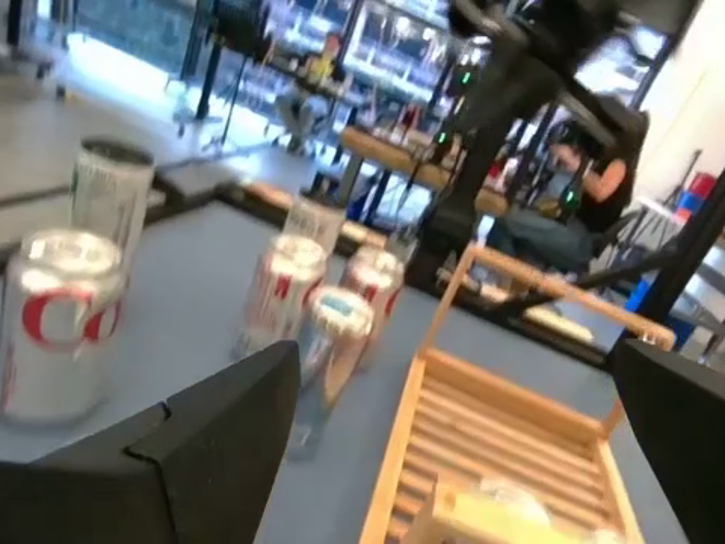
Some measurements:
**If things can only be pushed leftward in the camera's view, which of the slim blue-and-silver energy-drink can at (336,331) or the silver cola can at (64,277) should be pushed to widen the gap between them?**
The silver cola can

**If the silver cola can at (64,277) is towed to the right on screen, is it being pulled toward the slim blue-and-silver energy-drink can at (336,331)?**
Yes

